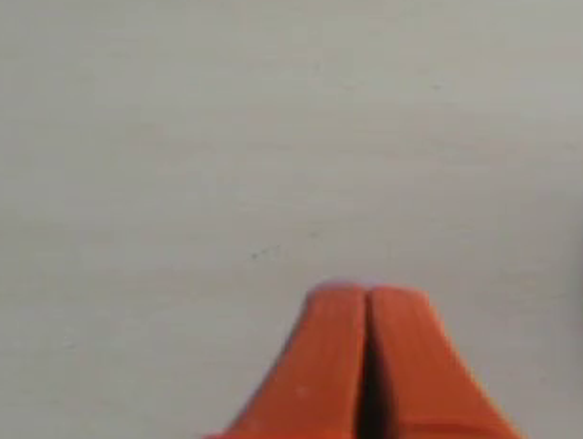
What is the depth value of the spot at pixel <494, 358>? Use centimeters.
Around 33.5 cm.
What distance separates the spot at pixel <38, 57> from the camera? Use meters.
Around 0.472 m.
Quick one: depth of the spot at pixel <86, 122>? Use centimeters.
Around 43.4 cm.
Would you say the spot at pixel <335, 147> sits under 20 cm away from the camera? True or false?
False.
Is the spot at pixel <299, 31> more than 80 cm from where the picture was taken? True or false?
False.
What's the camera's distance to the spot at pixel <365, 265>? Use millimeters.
Around 368 mm.
